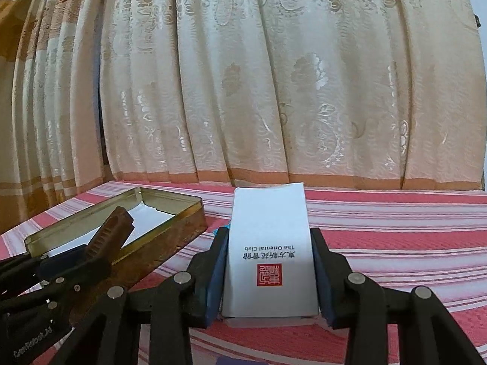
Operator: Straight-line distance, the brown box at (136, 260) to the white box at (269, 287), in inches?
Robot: 8.7 inches
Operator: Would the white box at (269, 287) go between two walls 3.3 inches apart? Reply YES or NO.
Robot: YES
